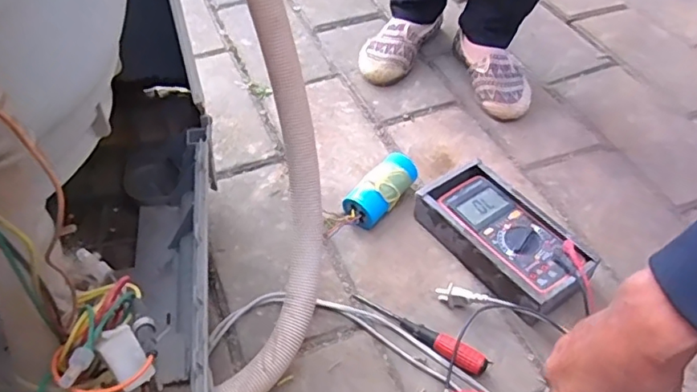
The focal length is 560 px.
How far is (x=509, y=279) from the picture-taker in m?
0.616

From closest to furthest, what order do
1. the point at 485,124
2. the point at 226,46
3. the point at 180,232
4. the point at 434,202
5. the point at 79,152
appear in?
the point at 79,152 < the point at 180,232 < the point at 434,202 < the point at 485,124 < the point at 226,46

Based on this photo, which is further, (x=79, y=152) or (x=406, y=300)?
(x=406, y=300)

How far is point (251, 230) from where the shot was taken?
0.725 meters

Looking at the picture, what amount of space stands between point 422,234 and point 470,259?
0.246 ft

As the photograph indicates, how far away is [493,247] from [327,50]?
0.530m

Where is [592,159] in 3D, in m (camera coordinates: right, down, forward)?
(0.350, -0.053, 0.803)

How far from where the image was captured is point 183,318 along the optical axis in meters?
0.534

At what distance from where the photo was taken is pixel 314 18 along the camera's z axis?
3.604ft

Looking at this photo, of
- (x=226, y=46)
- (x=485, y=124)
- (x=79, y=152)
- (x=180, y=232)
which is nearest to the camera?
(x=79, y=152)

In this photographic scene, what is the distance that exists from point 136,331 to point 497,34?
2.552ft

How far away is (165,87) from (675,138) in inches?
28.93

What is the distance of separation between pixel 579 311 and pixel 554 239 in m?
0.085

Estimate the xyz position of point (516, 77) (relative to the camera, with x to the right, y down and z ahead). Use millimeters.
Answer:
(267, -188, 886)

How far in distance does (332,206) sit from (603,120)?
18.07 inches

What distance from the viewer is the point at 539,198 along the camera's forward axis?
29.69 inches

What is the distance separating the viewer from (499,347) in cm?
60.9

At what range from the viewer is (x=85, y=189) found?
2.290 ft

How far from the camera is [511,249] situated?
65.1 centimetres

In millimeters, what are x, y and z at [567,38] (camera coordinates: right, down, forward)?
(403, -291, 1029)

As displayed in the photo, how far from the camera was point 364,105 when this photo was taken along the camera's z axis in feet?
2.931

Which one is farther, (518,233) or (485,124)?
(485,124)

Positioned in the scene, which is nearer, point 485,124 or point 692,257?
point 692,257
